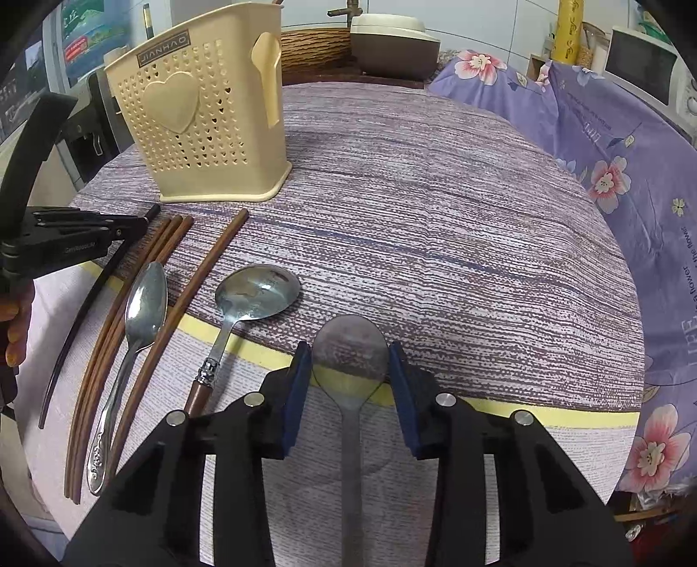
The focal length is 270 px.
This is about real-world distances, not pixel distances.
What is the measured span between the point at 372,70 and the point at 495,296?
67.7 centimetres

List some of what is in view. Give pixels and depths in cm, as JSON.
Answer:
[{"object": "tabletop", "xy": [435, 218], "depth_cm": 18.7}, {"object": "steel spoon", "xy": [350, 349], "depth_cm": 12.9}]

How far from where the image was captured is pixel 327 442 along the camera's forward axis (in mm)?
103

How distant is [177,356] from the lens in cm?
12.5

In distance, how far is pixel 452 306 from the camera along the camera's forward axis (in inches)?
5.60

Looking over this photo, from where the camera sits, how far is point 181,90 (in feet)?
0.392

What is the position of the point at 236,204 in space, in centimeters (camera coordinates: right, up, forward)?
(-9.3, 6.3, 20.1)

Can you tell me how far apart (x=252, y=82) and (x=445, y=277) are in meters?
0.173

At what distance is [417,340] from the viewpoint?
0.132m

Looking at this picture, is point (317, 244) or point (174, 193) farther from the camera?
point (174, 193)

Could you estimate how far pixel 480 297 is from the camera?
145 millimetres

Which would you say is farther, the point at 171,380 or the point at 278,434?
the point at 171,380

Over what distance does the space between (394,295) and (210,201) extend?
0.575ft

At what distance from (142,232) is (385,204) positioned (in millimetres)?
208

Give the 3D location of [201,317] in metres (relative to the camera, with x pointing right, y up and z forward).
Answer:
(-0.087, -0.021, 0.140)

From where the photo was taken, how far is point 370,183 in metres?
0.212

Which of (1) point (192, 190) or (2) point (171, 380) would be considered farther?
(1) point (192, 190)

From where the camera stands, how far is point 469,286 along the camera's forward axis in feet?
0.491
